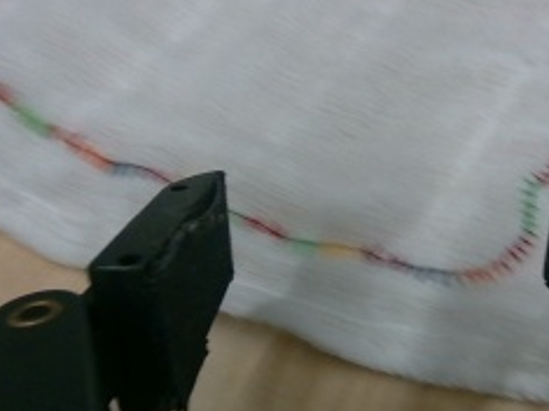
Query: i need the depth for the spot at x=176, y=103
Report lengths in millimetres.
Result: Maybe 155 mm.
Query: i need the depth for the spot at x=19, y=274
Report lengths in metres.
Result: It's roughly 0.139 m from the lens.
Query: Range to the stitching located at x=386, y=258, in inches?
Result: It's 5.0 in away.
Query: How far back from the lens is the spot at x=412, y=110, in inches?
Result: About 5.6 in from the camera.
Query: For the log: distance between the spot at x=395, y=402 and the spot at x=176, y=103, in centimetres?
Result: The distance is about 10.2 cm.
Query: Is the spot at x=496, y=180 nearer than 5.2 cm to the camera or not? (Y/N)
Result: N
